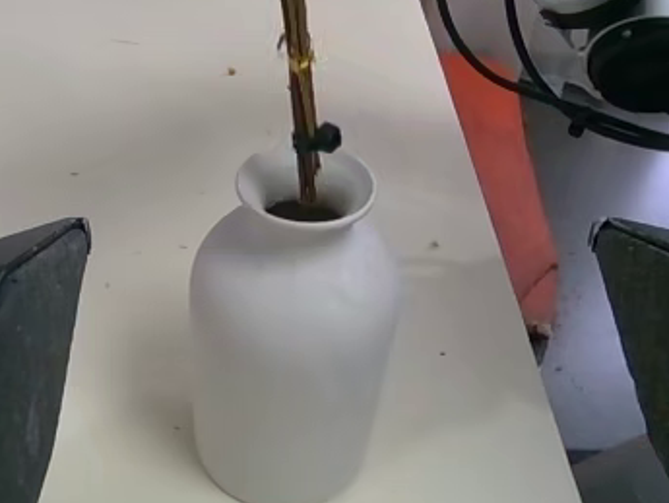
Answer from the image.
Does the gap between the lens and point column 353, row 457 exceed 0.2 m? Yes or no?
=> Yes
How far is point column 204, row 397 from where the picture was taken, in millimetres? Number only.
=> 286
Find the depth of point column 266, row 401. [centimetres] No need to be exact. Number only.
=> 27
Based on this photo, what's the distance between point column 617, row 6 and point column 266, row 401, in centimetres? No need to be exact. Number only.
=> 26
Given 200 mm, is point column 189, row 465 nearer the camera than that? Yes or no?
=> No
